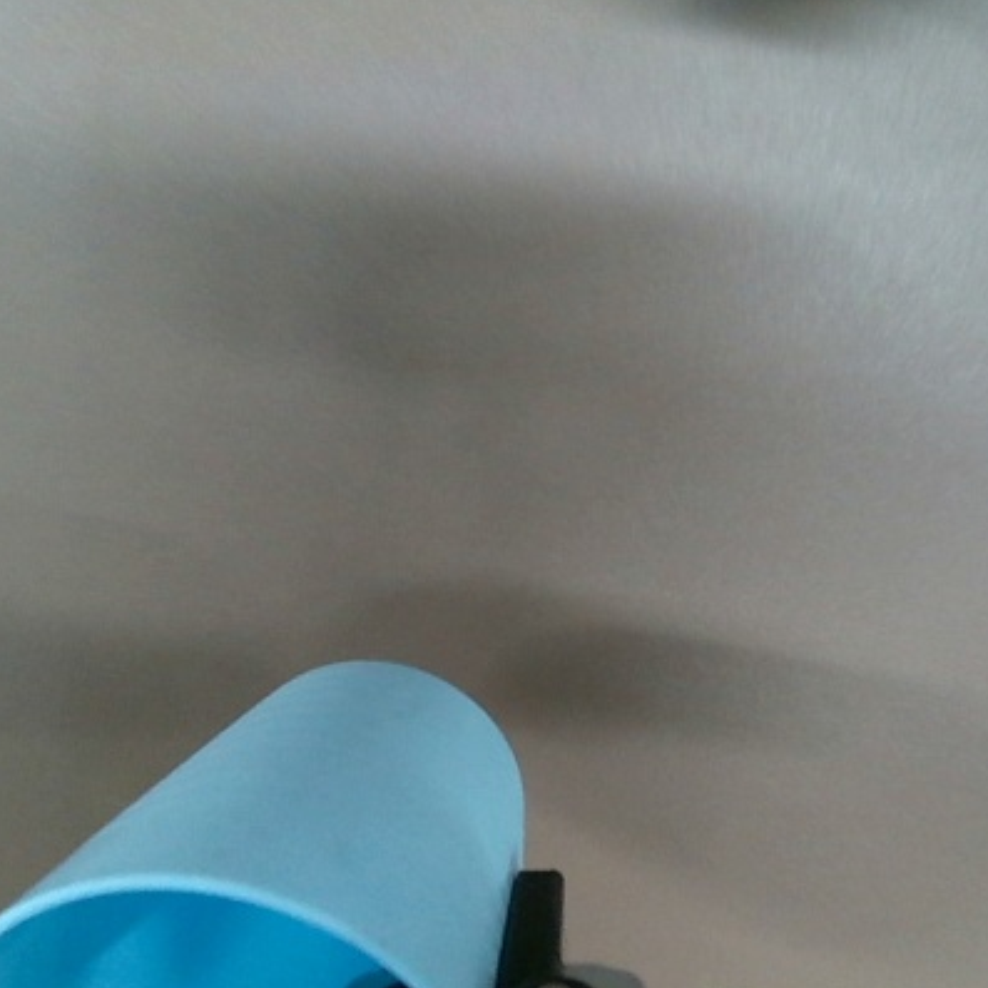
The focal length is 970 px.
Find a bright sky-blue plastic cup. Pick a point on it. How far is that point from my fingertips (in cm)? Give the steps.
Where the fingertips would meet: at (510, 916), depth ≈ 16.4 cm
Bright sky-blue plastic cup: at (332, 847), depth ≈ 11.9 cm
Forward = object depth - fingertip depth = 11.9 - 16.4 = -4.5 cm
Right of the fingertips ≈ -1.9 cm
Down from the fingertips ≈ -2.5 cm
Total distance = √(forward² + right² + down²) = √((-4.5)² + (-1.9)² + (-2.5)²) = 5.5 cm
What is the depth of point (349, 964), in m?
0.178
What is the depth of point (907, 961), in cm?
24.8
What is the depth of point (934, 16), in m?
0.178
